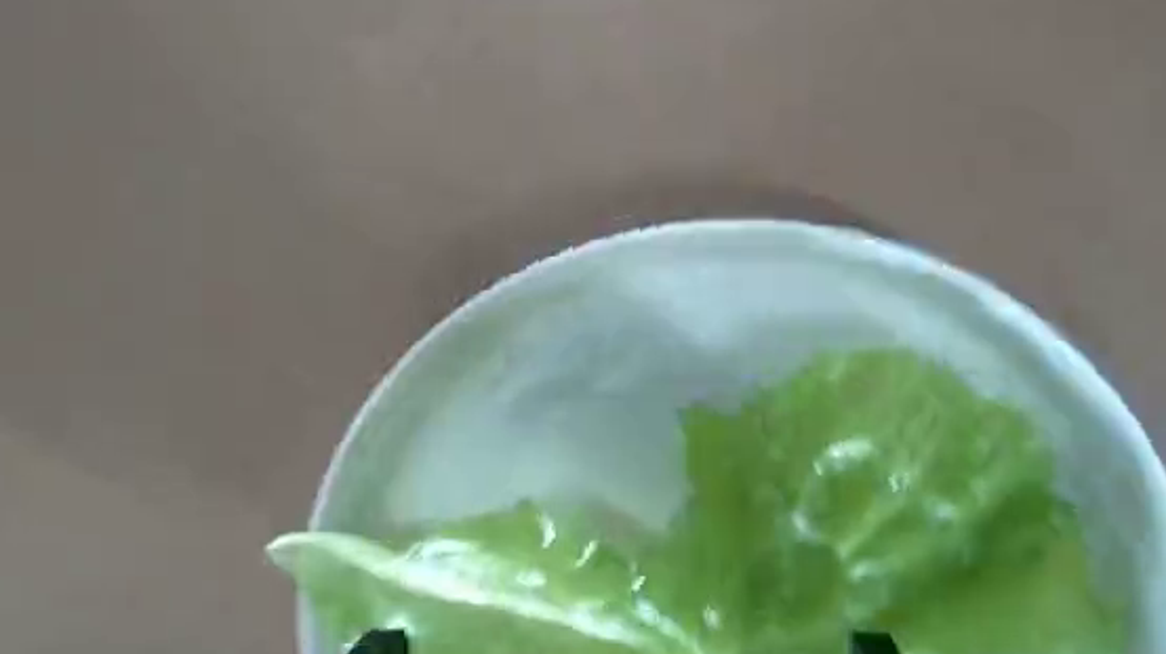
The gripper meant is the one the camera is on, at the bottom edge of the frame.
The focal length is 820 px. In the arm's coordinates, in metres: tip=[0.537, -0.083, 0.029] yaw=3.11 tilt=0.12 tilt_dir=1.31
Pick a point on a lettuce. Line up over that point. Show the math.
Lettuce: pixel (842, 587)
Spot straight below the gripper: (641, 607)
Error right in the image ≈ 0.042 m
Error up in the image ≈ 0.005 m
Image right, in the arm's axes = (cos(yaw), sin(yaw)) = (cos(3.11), sin(3.11)) = (-1.000, 0.032)
Image up, in the arm's axes = (-sin(yaw), cos(yaw)) = (-0.032, -1.000)
Move = error right * image right + error up * image up = 0.042 * (-1.000, 0.032) + 0.005 * (-0.032, -1.000) = (-0.042, -0.004) m
Goal = tip + move = (0.537, -0.083) + (-0.042, -0.004) = (0.495, -0.087) m
Length of the move = sqrt((-0.042)^2 + (-0.004)^2) = 0.042 m
Lined up before moving (within 0.02 m)? 0.042 >= 0.02, so no
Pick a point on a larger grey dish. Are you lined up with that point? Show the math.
Larger grey dish: pixel (529, 364)
Spot straight below the gripper: (641, 607)
Error right in the image ≈ -0.024 m
Error up in the image ≈ 0.050 m
Image right, in the arm's axes = (cos(yaw), sin(yaw)) = (cos(3.11), sin(3.11)) = (-1.000, 0.032)
Image up, in the arm's axes = (-sin(yaw), cos(yaw)) = (-0.032, -1.000)
Move = error right * image right + error up * image up = -0.024 * (-1.000, 0.032) + 0.050 * (-0.032, -1.000) = (0.022, -0.051) m
Goal = tip + move = (0.537, -0.083) + (0.022, -0.051) = (0.559, -0.134) m
Length of the move = sqrt(0.022^2 + (-0.051)^2) = 0.056 m
Lined up (within 0.02 m)? 0.056 >= 0.02, so no
